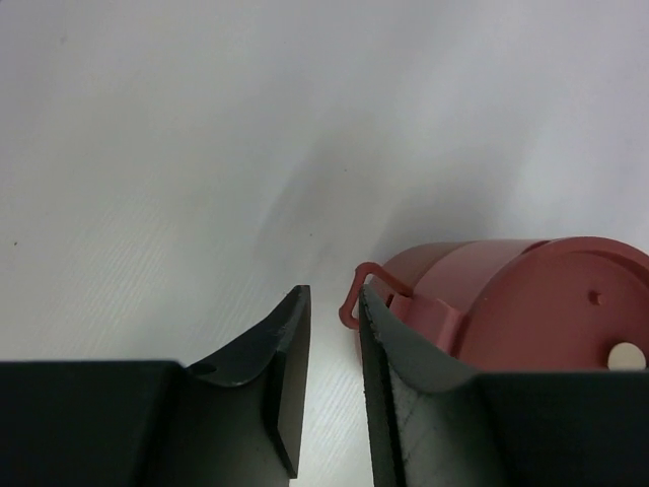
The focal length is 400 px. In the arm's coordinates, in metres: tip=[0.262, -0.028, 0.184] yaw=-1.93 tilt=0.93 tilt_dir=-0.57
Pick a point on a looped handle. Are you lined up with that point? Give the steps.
Looped handle: at (366, 269)
Going straight down, the gripper lands at: (277, 275)
Gap right in the picture ~ 0.038 m
Gap up in the picture ~ 0.008 m
Picture right, in the arm's axes = (cos(yaw), sin(yaw)) = (cos(-1.93), sin(-1.93)) = (-0.352, -0.936)
Picture up, in the arm's axes = (-sin(yaw), cos(yaw)) = (0.936, -0.352)
Move = gap right * picture right + gap up * picture up = 0.038 * (-0.352, -0.936) + 0.008 * (0.936, -0.352) = (-0.006, -0.038) m
Goal = tip + move = (0.262, -0.028) + (-0.006, -0.038) = (0.256, -0.066) m
Distance to move = sqrt((-0.006)**2 + (-0.038)**2) = 0.038 m
Lined up (within 0.02 m)? 0.038 >= 0.02, so no
